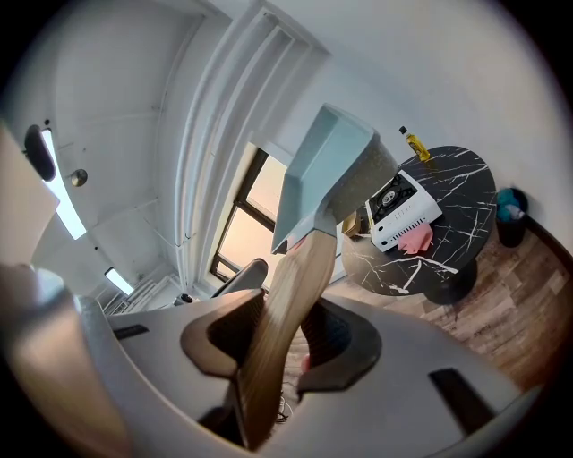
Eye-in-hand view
(1) point [249, 235] further from lens than point [174, 284]
(Y/N)
Solution: N
(2) How far do you reckon point [351, 291] is from point [159, 229]?
Solution: From point [351, 291] to point [159, 229] it is 413 cm.
(3) Is point [293, 114] nearer the camera than point [351, 291], or is it the reverse?
Solution: Of point [293, 114] and point [351, 291], the lower depth value goes to point [293, 114].
(4) Relative to the camera, is point [365, 255] farther off than point [168, 289]? (Y/N)
Solution: N
